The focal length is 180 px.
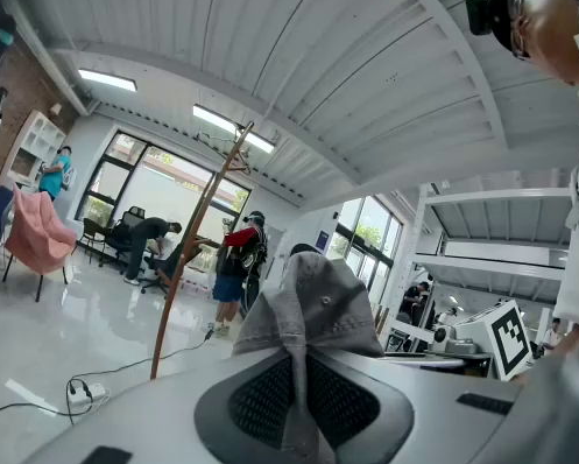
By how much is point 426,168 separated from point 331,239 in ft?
10.794

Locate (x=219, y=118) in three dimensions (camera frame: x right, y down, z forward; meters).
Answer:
(-0.877, -1.457, 2.016)

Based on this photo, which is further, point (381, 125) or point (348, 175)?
point (348, 175)

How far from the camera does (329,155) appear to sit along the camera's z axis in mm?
2393

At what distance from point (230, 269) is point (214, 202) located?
8.287ft

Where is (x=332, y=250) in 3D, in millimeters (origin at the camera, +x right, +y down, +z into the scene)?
(1261, 516, 5029)

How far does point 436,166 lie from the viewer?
5.017ft

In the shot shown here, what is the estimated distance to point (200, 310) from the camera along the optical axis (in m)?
2.495

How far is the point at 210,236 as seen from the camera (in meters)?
3.854

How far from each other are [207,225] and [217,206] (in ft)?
1.573

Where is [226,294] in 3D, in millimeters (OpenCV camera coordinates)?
(-734, 706, 1887)

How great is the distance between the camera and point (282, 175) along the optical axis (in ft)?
12.215

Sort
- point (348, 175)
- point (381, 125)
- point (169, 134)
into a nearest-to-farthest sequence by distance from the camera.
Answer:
1. point (381, 125)
2. point (348, 175)
3. point (169, 134)

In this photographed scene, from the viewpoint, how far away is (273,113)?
6.790ft

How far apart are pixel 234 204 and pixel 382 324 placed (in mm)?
5369

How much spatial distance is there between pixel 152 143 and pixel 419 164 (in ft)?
16.394

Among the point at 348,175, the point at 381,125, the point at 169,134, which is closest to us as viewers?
the point at 381,125

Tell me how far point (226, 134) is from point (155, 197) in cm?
202.9

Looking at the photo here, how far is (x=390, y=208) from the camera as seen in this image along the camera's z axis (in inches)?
244.23

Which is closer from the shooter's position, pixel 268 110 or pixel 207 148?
pixel 268 110

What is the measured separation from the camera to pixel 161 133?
121.29 inches

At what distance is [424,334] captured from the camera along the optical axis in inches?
25.77

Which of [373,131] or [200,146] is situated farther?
[200,146]
